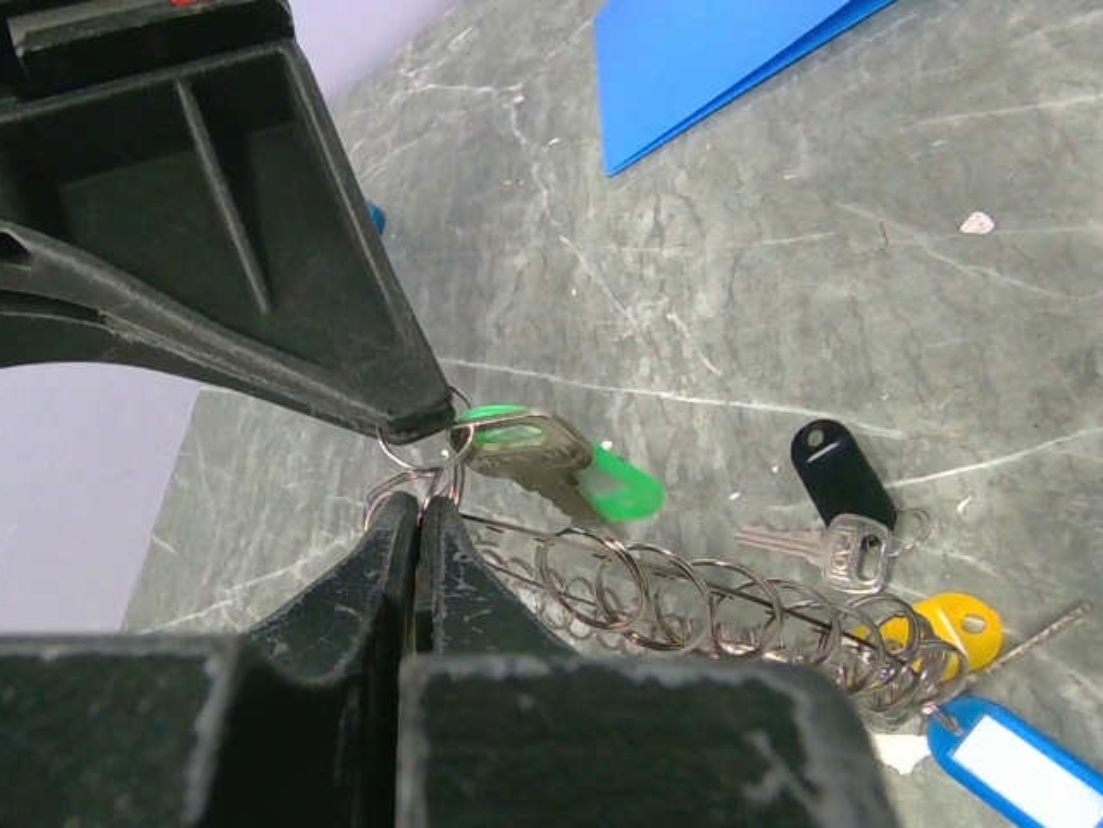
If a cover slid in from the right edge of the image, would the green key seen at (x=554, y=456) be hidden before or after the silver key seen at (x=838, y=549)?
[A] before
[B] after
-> [B]
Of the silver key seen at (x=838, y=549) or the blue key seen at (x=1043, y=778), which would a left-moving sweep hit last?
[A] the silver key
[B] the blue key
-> [A]
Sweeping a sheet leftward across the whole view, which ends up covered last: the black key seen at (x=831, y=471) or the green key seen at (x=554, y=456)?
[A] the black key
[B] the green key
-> [B]
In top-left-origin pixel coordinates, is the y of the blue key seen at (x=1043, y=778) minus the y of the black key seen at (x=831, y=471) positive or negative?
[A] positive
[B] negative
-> [A]
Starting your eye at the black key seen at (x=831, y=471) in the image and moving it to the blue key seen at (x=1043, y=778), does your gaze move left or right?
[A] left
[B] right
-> [B]
